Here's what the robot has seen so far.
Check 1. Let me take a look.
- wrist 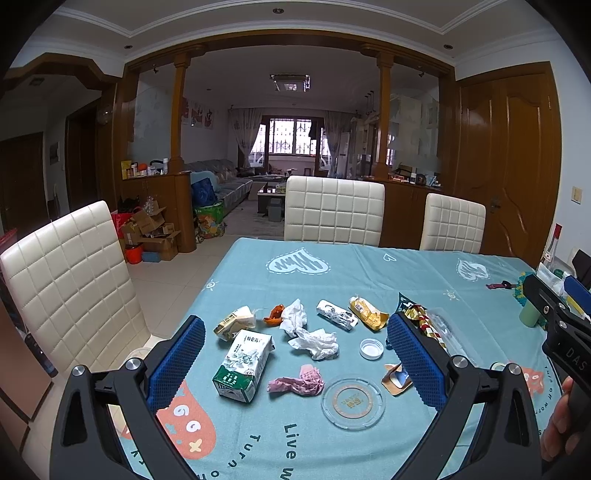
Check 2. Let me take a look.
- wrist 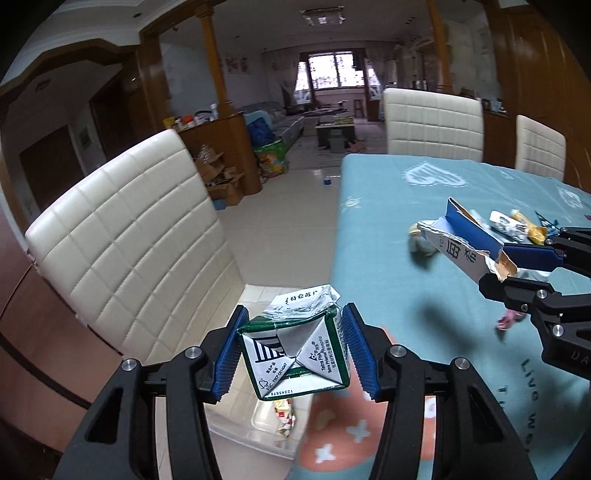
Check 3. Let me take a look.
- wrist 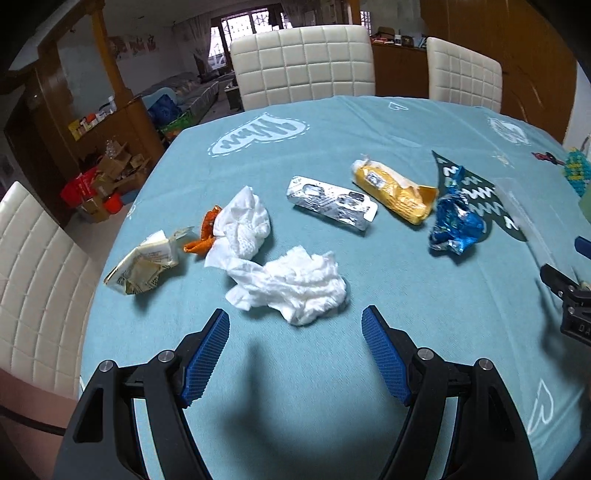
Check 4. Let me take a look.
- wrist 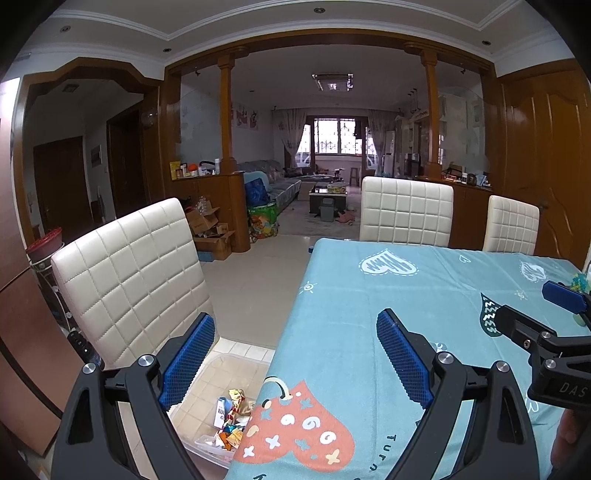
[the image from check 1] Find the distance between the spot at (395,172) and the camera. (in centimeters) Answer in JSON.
{"value_cm": 229.2}

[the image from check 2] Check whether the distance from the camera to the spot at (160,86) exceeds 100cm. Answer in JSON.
{"value": true}

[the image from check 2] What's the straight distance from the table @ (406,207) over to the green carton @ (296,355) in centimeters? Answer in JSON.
{"value_cm": 34.2}

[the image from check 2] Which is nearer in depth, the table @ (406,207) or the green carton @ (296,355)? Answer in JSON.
{"value": "green carton"}

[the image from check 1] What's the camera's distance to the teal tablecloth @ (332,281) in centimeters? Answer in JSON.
{"value_cm": 54.4}

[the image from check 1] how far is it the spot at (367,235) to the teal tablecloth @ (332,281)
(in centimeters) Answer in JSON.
{"value_cm": 43.0}

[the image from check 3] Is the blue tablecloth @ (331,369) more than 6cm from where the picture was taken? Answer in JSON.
{"value": true}

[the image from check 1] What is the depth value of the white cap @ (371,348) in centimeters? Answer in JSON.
{"value_cm": 34.6}

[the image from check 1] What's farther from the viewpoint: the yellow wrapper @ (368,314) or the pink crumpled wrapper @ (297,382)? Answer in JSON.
{"value": "yellow wrapper"}

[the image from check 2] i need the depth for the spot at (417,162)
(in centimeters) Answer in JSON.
{"value_cm": 50.7}

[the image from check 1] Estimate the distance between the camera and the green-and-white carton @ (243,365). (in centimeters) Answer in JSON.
{"value_cm": 26.6}

